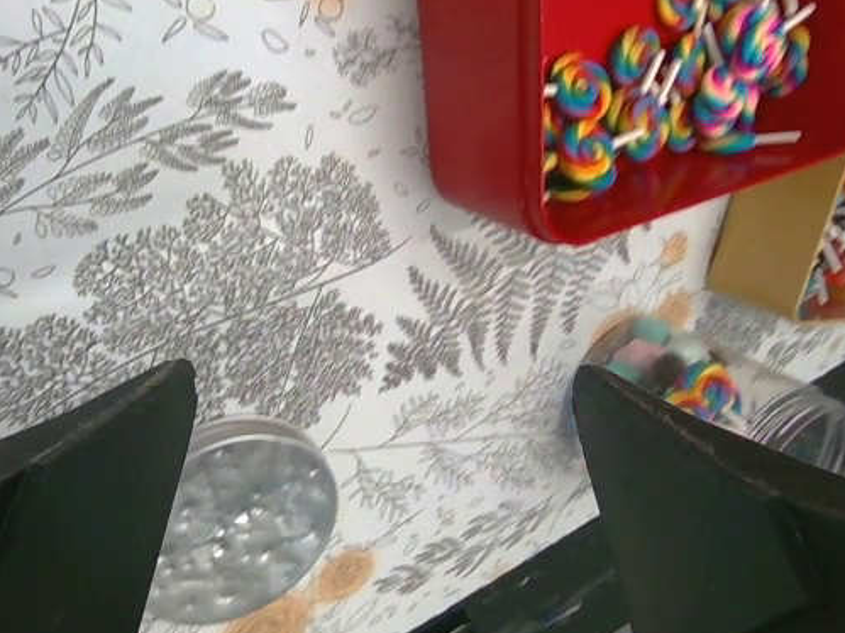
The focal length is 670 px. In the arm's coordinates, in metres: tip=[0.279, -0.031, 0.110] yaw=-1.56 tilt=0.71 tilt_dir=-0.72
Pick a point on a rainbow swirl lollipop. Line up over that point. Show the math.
Rainbow swirl lollipop: at (637, 46)
Spot straight below the gripper: (246, 264)
Gap right in the picture ≈ 0.163 m
Gap up in the picture ≈ 0.070 m
Picture right, in the arm's axes = (cos(yaw), sin(yaw)) = (cos(-1.56), sin(-1.56)) = (0.011, -1.000)
Picture up, in the arm's axes = (-sin(yaw), cos(yaw)) = (1.000, 0.011)
Move = gap right · picture right + gap up · picture up = 0.163 · (0.011, -1.000) + 0.070 · (1.000, 0.011) = (0.072, -0.162) m
New position = tip + move = (0.279, -0.031) + (0.072, -0.162) = (0.351, -0.193) m
Distance to move = √(0.072² + (-0.162)²) = 0.177 m
Lined up before the move (within 0.02 m)? 0.177 ≥ 0.02, so no
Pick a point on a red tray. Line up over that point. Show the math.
Red tray: at (495, 26)
Spot straight below the gripper: (246, 264)
Gap right in the picture ≈ 0.065 m
Gap up in the picture ≈ 0.075 m
Picture right, in the arm's axes = (cos(yaw), sin(yaw)) = (cos(-1.56), sin(-1.56)) = (0.011, -1.000)
Picture up, in the arm's axes = (-sin(yaw), cos(yaw)) = (1.000, 0.011)
Move = gap right · picture right + gap up · picture up = 0.065 · (0.011, -1.000) + 0.075 · (1.000, 0.011) = (0.076, -0.064) m
New position = tip + move = (0.279, -0.031) + (0.076, -0.064) = (0.355, -0.095) m
Distance to move = √(0.076² + (-0.064)²) = 0.099 m
Lined up before the move (within 0.02 m)? 0.099 ≥ 0.02, so no
